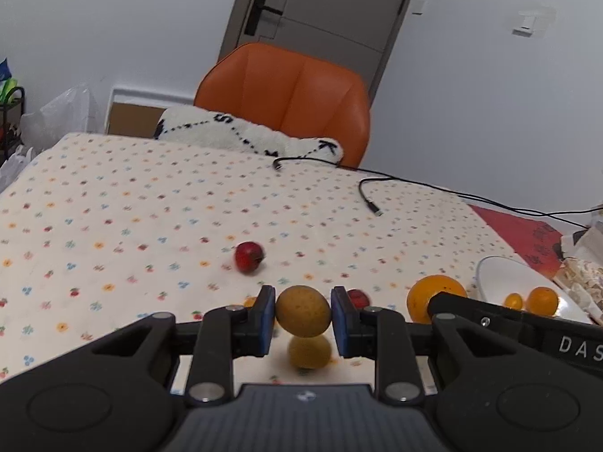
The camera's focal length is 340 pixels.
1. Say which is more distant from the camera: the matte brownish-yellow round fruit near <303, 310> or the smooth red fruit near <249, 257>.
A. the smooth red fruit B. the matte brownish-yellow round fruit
A. the smooth red fruit
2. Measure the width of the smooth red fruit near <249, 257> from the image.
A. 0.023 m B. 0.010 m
A. 0.023 m
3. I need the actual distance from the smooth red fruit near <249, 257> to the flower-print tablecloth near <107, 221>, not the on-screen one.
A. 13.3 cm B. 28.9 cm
A. 13.3 cm
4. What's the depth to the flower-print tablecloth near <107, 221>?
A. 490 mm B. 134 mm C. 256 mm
C. 256 mm
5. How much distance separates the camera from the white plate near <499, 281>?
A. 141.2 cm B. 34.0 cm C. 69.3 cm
B. 34.0 cm
